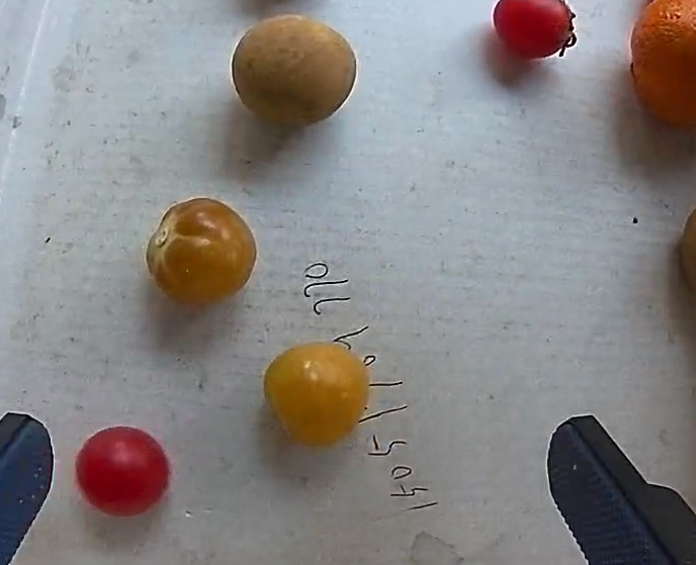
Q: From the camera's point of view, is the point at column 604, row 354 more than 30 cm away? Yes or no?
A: no
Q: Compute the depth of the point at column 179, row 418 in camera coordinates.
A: Around 13.5 cm.
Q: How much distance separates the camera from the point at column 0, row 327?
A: It's roughly 13.5 cm from the lens.
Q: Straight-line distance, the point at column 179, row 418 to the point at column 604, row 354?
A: About 10.5 cm.
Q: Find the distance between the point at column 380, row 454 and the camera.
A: It's about 13.9 cm away.
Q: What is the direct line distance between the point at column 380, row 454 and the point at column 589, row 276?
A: Roughly 6.8 cm in a straight line.
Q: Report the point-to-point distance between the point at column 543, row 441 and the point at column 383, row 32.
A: Straight line: 11.1 cm.
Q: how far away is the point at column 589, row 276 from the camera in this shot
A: Close to 15.1 cm.
